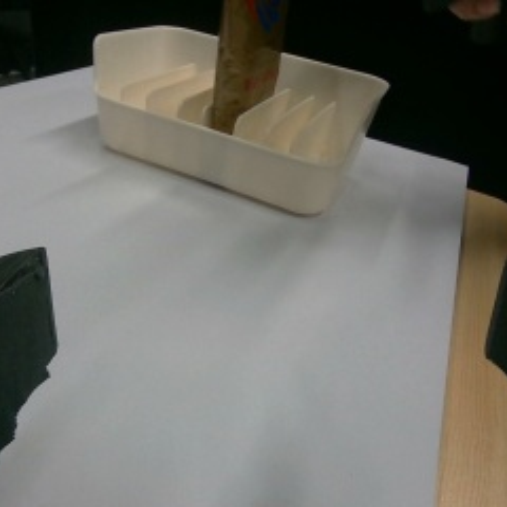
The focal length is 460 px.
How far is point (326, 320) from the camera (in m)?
0.27
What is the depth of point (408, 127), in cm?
63.4
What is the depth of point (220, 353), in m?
0.23
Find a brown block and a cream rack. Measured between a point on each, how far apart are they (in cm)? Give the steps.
Brown block: pixel (246, 64), depth ≈ 35.9 cm
Cream rack: pixel (246, 159), depth ≈ 35.2 cm
Difference in the image plane ≈ 7.6 cm
Depth difference = 35.9 - 35.2 = 0.7 cm
Total distance = sqrt(difference in the image plane^2 + depth difference^2) = sqrt(7.6^2 + 0.7^2) = 7.6 cm
